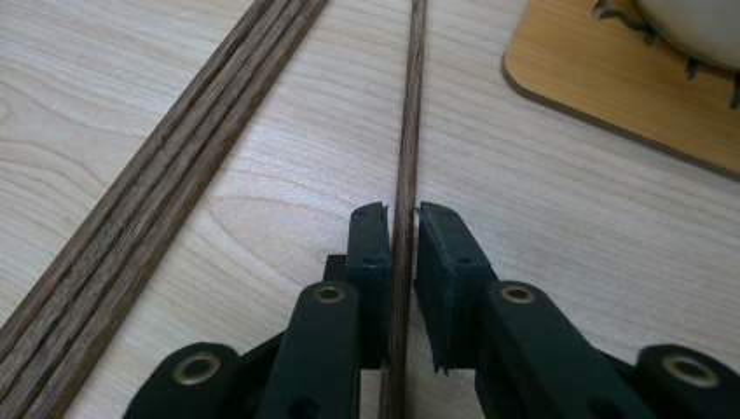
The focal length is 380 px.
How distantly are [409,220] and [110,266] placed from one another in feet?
0.287

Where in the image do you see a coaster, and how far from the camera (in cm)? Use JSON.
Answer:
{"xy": [609, 96], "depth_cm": 12.3}

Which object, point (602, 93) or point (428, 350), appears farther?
point (602, 93)

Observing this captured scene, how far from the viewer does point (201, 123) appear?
0.123m

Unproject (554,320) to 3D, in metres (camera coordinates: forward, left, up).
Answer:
(0.061, -0.030, -0.018)

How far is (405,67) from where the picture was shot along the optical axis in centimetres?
13.3

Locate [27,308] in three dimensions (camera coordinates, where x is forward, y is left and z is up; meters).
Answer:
(0.107, 0.097, -0.028)

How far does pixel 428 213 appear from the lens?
0.092 metres

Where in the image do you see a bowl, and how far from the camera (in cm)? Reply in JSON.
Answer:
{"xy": [698, 30], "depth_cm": 10.6}

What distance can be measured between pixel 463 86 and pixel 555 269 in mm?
67

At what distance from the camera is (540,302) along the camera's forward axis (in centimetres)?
6.5

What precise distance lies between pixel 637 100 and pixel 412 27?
0.080 metres

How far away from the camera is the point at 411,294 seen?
0.096 m

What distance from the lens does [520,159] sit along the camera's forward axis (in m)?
0.121

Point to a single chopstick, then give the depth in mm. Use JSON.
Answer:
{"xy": [407, 112], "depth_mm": 127}

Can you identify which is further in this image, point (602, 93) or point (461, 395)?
point (602, 93)

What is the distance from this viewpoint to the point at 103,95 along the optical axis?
0.437 ft

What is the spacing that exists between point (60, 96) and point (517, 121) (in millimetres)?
160

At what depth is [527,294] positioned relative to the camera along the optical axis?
68 mm
